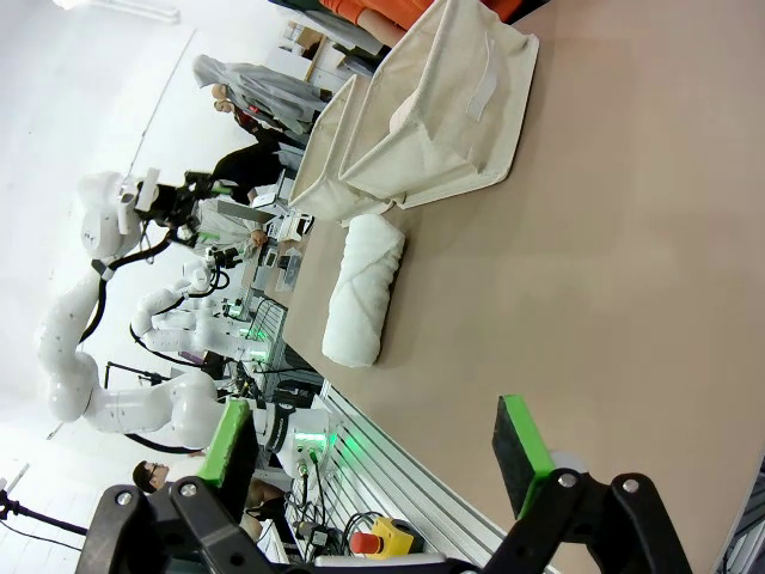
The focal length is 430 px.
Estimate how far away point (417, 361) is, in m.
0.520
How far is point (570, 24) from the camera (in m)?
0.404
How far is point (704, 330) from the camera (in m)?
0.217
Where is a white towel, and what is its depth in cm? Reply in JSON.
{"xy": [365, 293], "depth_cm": 59.2}
